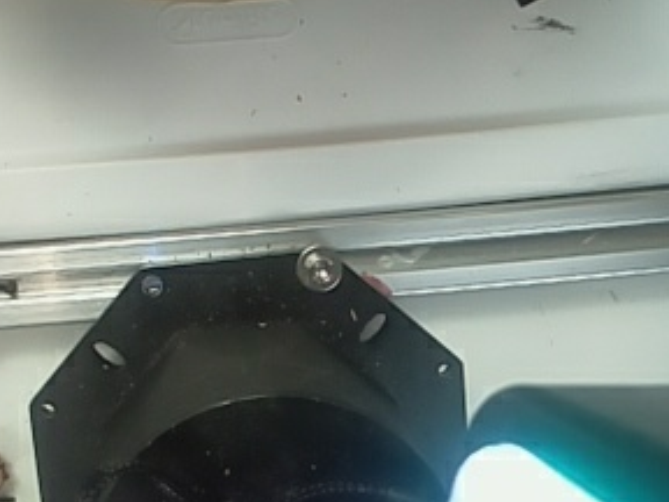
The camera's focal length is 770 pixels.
Depth of point <526, 159> from the viewer?
a. 16.3 centimetres
b. 33.9 centimetres
b
What's the camera depth reading for point <337, 314>?
a. 47.0 centimetres
b. 32.1 centimetres
c. 68.9 centimetres
d. 21.9 centimetres
b
What distance is there between point <409, 82> and point <80, 180>?
a. 28.7 centimetres
b. 14.2 centimetres
c. 7.0 centimetres
b
Tell me the distance from the viewpoint to point <337, 91>.
a. 66.2 centimetres
b. 7.6 centimetres
c. 15.6 centimetres
d. 32.1 centimetres
d
How far into the scene is point <80, 180>, counting from the camera?
a. 30.3 centimetres
b. 14.0 centimetres
a
I'd like the distance from the camera to point <533, 96>.
a. 62.3 centimetres
b. 33.8 centimetres
b
